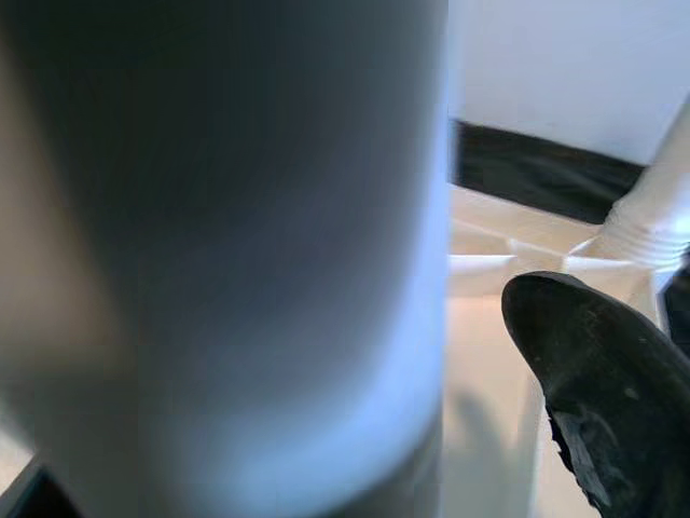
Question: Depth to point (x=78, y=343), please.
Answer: about 8.1 cm

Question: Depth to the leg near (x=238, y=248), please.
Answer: about 8.4 cm

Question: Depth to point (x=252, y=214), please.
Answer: about 8.6 cm

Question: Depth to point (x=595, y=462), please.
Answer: about 6.8 cm

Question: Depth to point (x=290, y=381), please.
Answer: about 8.6 cm

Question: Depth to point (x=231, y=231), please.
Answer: about 8.3 cm

